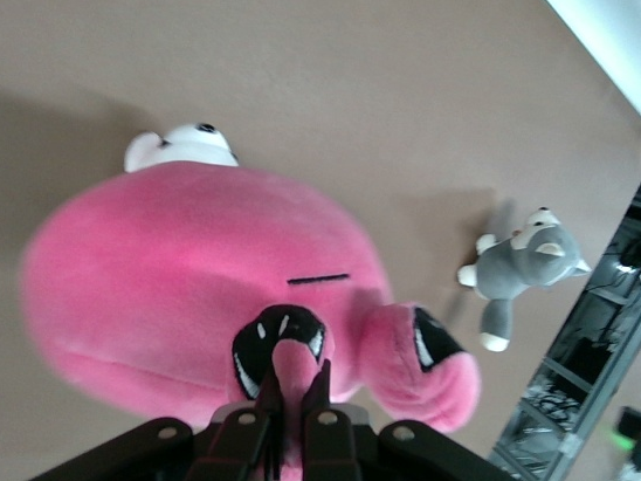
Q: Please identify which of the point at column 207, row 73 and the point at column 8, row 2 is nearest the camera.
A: The point at column 8, row 2.
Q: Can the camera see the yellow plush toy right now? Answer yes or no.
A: No.
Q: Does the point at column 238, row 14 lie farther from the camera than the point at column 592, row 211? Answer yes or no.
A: No.
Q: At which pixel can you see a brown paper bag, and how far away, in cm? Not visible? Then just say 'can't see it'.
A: can't see it
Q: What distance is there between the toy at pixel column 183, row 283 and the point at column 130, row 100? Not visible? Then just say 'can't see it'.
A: Approx. 35.4 cm.
